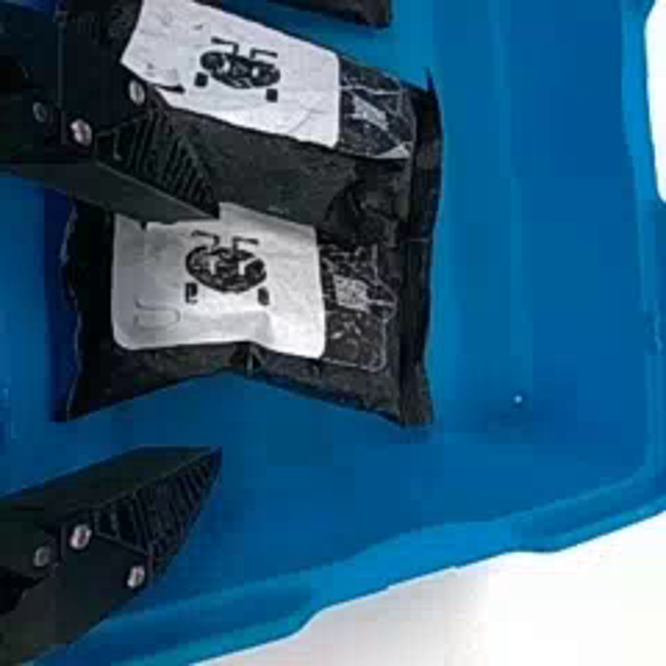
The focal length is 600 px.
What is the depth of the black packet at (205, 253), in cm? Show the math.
True size ≈ 12.0 cm
Endpoints: (65, 250), (431, 259)
Size in the image = √((431 - 65)² + (259 - 250)²) = 366 px
Depth = focal length · true size / size in the image = 600 · 12.0 / 366 = 19.7 cm
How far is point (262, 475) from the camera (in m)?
0.23
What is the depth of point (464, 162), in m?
0.28
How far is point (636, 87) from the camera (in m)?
0.24
